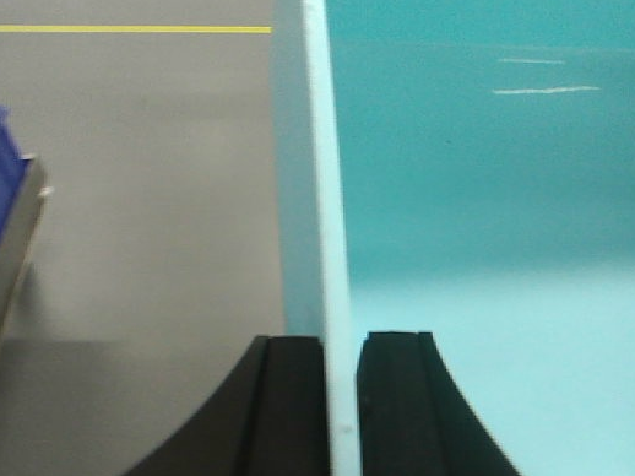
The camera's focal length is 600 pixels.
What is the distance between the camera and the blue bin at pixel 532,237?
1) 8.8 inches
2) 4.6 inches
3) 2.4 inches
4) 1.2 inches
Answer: 1
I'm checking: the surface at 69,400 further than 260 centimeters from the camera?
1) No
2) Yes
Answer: 1
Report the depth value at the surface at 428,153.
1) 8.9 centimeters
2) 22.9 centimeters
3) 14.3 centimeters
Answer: 2
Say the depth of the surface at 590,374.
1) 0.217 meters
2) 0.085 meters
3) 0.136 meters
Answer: 1
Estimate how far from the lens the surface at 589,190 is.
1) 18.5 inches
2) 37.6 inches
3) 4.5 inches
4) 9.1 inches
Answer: 4
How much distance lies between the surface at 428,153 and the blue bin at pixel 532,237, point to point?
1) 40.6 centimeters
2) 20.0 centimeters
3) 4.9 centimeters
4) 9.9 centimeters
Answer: 3
